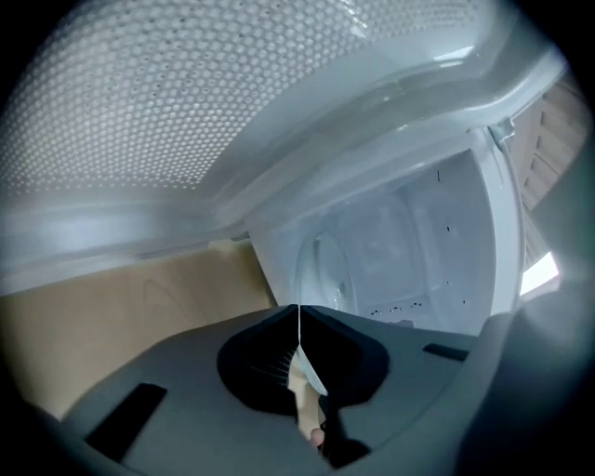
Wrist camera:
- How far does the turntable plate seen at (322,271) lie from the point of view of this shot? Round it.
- About 22 centimeters
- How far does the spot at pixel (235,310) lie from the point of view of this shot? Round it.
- About 13 centimeters
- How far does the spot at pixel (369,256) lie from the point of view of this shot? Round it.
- About 33 centimeters
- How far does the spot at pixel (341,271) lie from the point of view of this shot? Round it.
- About 29 centimeters
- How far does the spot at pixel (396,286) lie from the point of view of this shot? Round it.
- About 32 centimeters
